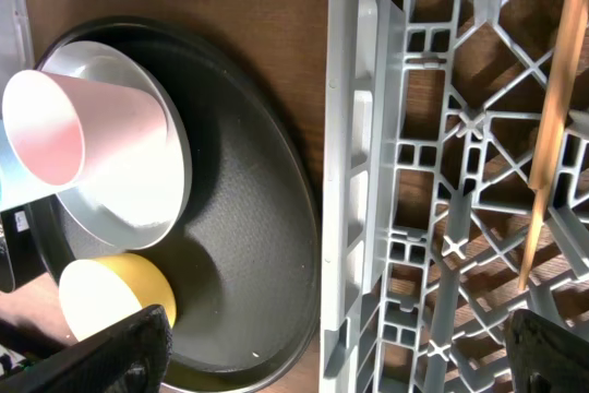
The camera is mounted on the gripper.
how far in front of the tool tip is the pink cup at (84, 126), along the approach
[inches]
about 6.0 inches
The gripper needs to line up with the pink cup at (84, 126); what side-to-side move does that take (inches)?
6.5 inches left
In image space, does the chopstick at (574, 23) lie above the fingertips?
yes
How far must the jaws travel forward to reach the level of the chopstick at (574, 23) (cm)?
about 12.0 centimetres
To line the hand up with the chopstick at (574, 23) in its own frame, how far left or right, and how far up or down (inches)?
4.5 inches right, then 3.0 inches up
